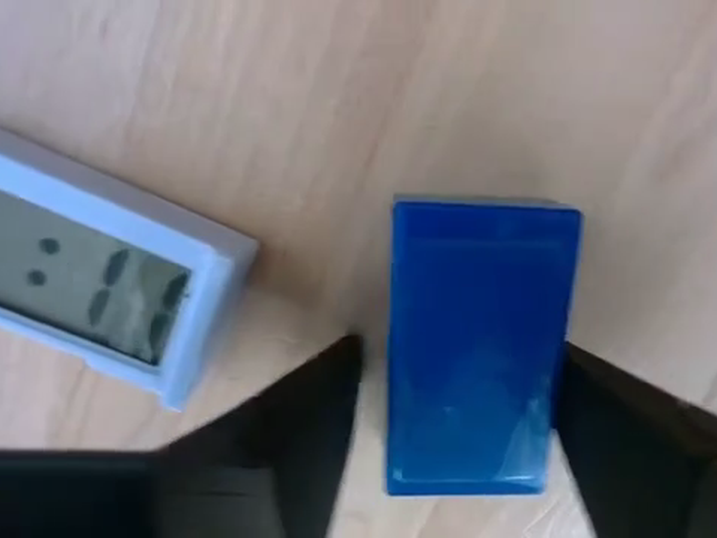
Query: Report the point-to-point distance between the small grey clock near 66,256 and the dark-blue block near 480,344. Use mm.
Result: Close to 75 mm.
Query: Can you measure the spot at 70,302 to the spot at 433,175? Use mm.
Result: 71 mm or so.
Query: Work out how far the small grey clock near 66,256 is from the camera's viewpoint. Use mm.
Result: Looks like 91 mm.
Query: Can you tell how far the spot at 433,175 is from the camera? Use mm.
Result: Depth: 91 mm.
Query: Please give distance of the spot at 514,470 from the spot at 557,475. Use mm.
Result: About 32 mm.
